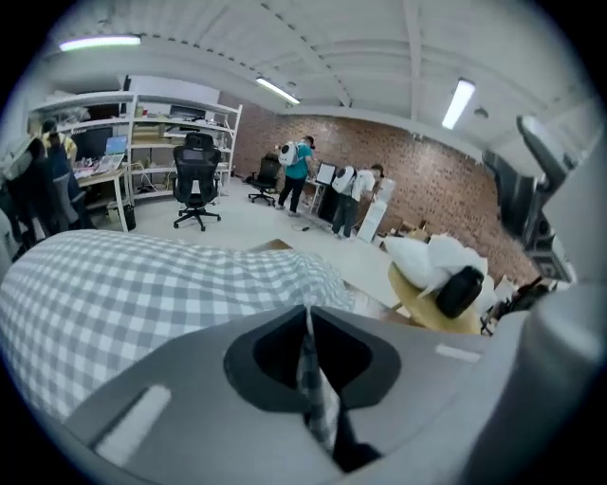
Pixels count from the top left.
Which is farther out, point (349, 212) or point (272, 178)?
point (272, 178)
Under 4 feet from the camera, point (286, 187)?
no
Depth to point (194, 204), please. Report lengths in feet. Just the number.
4.1
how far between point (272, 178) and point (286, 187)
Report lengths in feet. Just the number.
1.8
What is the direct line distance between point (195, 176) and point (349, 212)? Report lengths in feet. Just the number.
6.4
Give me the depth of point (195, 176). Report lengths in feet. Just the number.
3.7
